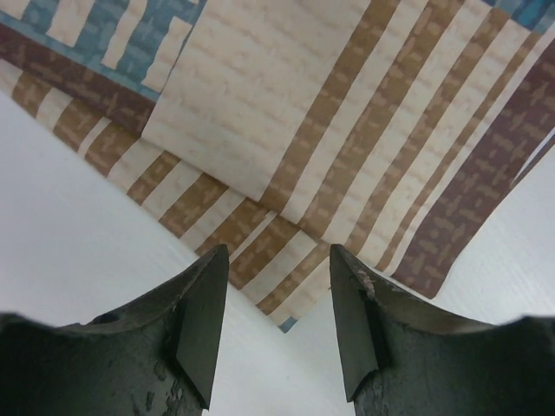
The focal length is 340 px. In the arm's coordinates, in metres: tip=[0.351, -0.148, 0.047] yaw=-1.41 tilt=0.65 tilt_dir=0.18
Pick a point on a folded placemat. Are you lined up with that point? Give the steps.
Folded placemat: pixel (347, 130)
Going straight down, the gripper lands at: (278, 232)
Offset right in the image ~ 0.034 m
Offset up in the image ~ 0.051 m
Image right, in the arm's axes = (cos(yaw), sin(yaw)) = (cos(-1.41), sin(-1.41)) = (0.160, -0.987)
Image up, in the arm's axes = (-sin(yaw), cos(yaw)) = (0.987, 0.160)
Move = offset right * image right + offset up * image up = 0.034 * (0.160, -0.987) + 0.051 * (0.987, 0.160) = (0.056, -0.025) m
Goal = tip + move = (0.351, -0.148) + (0.056, -0.025) = (0.407, -0.173) m
Distance to move = sqrt(0.056**2 + (-0.025)**2) = 0.061 m
Lined up (within 0.02 m)? 0.061 >= 0.02, so no
